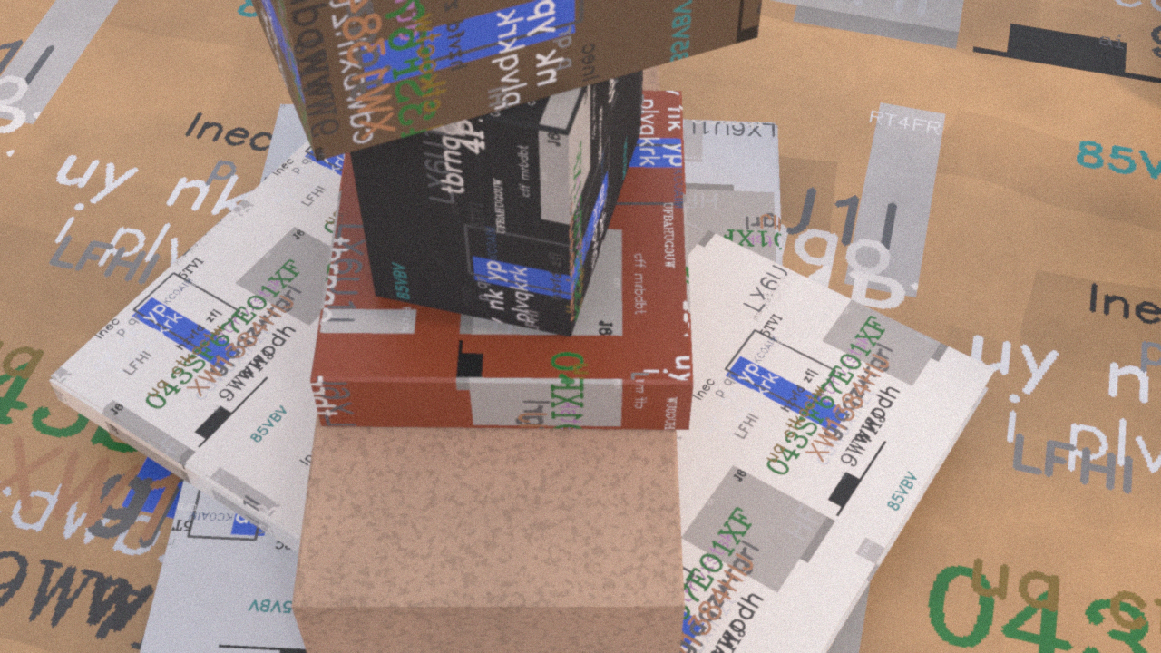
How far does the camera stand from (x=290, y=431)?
414mm

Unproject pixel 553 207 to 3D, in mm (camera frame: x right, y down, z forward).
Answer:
(-6, -25, 311)

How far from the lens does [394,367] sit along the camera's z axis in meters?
0.341

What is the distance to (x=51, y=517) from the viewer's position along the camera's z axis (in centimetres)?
42.6

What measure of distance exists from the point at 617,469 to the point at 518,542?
30 mm

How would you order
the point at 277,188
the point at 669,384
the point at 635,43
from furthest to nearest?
the point at 277,188, the point at 669,384, the point at 635,43

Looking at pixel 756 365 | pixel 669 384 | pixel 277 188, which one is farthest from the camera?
pixel 277 188

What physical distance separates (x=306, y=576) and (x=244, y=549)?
78 millimetres

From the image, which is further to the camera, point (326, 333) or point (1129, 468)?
point (1129, 468)

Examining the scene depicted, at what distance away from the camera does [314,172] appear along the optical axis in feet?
1.556

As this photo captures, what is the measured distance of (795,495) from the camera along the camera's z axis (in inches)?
15.78

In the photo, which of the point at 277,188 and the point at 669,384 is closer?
the point at 669,384

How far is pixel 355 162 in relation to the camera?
317mm

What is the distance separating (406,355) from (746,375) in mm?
120

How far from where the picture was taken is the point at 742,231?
1.551 ft

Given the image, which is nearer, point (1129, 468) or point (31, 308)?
point (1129, 468)

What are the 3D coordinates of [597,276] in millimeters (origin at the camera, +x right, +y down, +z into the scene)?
(4, -12, 358)

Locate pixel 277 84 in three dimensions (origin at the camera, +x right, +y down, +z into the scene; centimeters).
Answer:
(-10.9, -8.7, 53.6)

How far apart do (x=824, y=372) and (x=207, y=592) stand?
18.1cm

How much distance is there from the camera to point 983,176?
0.507 m

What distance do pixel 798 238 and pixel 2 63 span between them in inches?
11.63

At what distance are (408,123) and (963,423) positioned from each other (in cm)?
21.0

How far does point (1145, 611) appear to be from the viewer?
40.7 cm
